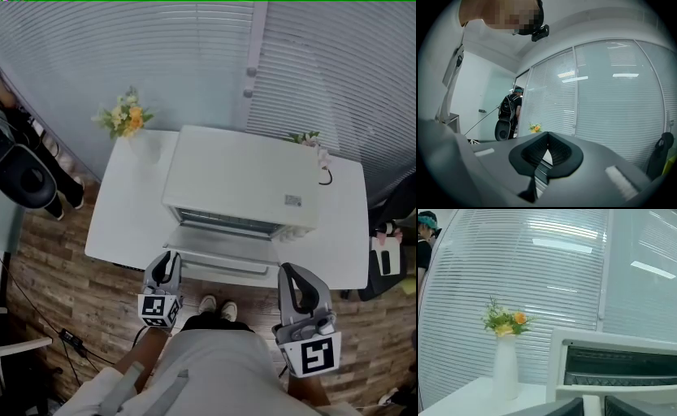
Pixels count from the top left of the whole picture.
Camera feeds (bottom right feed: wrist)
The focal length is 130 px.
The spot at pixel (554, 234) lies at roughly 75.4 centimetres from the camera.
Depth-wise, the spot at pixel (648, 335) exceeds the spot at pixel (575, 330) by 37.3 centimetres.
Between the spot at pixel (542, 263) and the spot at pixel (573, 374), the one that comes first in depth is the spot at pixel (573, 374).
